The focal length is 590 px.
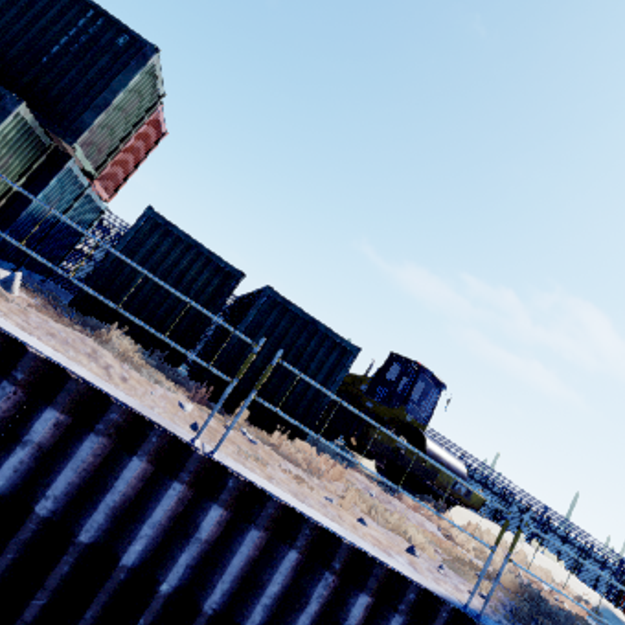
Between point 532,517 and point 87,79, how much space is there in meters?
20.5

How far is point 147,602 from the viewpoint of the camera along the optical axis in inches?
268

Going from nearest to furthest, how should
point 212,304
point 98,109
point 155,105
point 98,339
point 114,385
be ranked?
point 114,385
point 98,339
point 98,109
point 212,304
point 155,105

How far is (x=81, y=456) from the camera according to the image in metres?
6.64

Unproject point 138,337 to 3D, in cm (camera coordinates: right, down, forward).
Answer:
(-338, 38, 1244)

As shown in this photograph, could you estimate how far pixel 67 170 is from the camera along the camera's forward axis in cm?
1290

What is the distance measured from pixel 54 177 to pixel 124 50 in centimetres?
294

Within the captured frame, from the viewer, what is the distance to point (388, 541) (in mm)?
9706

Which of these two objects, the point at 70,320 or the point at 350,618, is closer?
the point at 350,618

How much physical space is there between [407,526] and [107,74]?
10087 millimetres

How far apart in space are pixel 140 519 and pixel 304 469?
3.60 meters

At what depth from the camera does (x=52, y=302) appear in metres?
10.7

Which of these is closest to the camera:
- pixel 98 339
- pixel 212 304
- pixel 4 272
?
pixel 98 339

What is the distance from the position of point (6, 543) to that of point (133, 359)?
3.16 m

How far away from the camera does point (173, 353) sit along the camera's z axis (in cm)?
1268

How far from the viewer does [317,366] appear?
12700mm

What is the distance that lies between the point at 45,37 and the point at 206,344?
28.2 feet

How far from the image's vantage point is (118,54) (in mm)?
11577

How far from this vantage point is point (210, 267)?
12764 mm

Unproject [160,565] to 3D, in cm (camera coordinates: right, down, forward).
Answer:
(-154, 258, 689)

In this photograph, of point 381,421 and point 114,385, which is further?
point 381,421

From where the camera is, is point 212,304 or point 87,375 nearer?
point 87,375

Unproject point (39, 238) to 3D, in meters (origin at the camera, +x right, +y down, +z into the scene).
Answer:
(-6.25, -1.86, 14.43)
